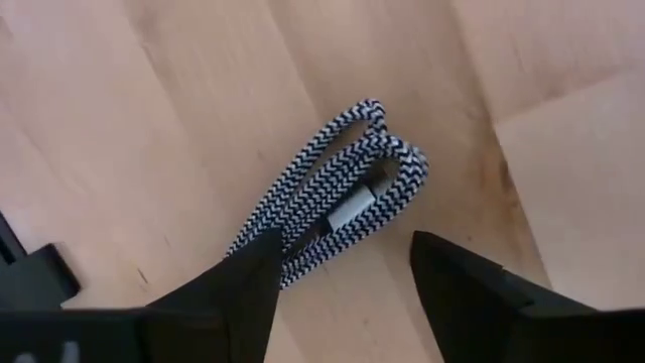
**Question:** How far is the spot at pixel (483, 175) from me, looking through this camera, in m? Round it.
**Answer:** 0.09 meters.

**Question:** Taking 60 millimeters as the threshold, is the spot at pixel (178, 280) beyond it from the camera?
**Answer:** Yes.

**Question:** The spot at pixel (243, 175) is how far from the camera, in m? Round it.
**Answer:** 0.11 meters.

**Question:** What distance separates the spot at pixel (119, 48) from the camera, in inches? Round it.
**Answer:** 4 inches.

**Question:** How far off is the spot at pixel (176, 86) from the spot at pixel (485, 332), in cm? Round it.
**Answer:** 11 centimeters.

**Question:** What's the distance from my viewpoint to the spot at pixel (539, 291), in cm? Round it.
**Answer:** 7 centimeters.

